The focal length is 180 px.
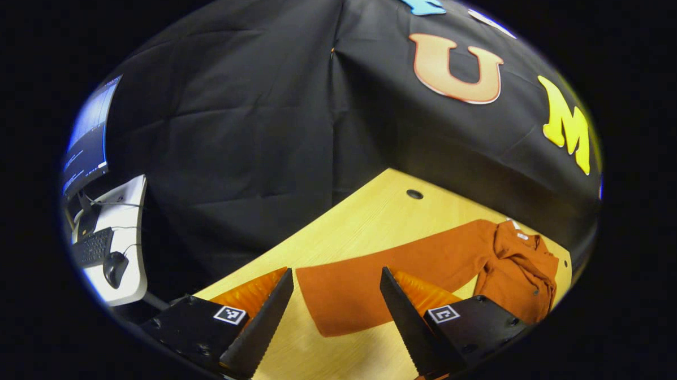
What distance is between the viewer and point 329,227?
1.078 ft

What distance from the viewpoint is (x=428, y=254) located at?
0.895 feet

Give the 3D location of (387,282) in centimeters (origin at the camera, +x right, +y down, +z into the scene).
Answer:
(3.9, 8.3, 12.3)

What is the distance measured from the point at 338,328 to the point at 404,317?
0.424ft

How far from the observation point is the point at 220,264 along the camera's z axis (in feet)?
2.100

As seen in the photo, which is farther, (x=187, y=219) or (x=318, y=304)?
(x=187, y=219)

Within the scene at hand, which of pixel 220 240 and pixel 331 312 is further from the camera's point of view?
pixel 220 240

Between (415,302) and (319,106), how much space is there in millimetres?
632

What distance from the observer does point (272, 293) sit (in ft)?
0.315

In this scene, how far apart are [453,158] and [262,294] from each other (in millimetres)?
599

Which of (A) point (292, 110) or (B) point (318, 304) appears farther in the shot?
(A) point (292, 110)

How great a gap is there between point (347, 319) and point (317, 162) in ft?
1.871

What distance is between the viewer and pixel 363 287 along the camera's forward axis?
0.701 feet

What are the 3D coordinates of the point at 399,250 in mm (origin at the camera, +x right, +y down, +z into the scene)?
(104, 117, 283)

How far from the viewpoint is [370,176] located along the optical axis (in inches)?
27.45

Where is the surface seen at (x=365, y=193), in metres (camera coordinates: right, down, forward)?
(0.067, 0.011, 0.453)

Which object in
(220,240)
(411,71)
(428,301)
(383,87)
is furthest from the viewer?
(220,240)

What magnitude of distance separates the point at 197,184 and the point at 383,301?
64.6 cm

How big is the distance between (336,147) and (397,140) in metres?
0.223

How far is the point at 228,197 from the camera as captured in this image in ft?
1.823

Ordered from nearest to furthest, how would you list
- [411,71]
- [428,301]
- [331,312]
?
[428,301]
[331,312]
[411,71]

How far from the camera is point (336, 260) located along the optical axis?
0.848 feet

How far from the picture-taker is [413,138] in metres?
0.533
